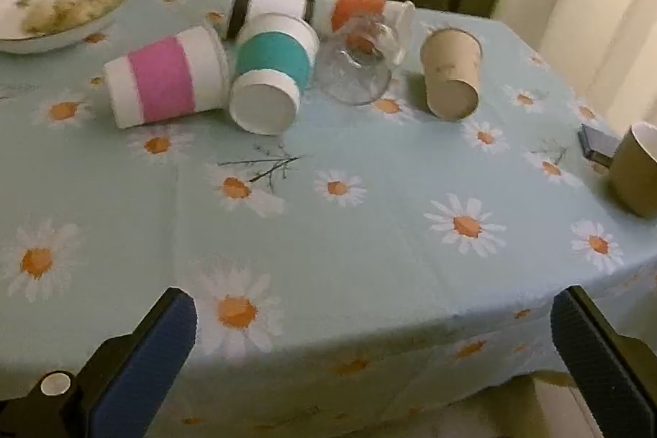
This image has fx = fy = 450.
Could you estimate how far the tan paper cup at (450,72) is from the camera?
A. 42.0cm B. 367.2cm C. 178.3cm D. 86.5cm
A.
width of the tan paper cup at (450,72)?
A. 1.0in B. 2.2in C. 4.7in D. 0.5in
B.
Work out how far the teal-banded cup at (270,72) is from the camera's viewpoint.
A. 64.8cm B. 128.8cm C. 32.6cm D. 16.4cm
C.
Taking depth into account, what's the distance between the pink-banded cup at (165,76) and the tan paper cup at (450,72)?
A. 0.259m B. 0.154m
A.
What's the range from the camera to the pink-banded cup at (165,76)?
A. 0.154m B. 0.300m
B.
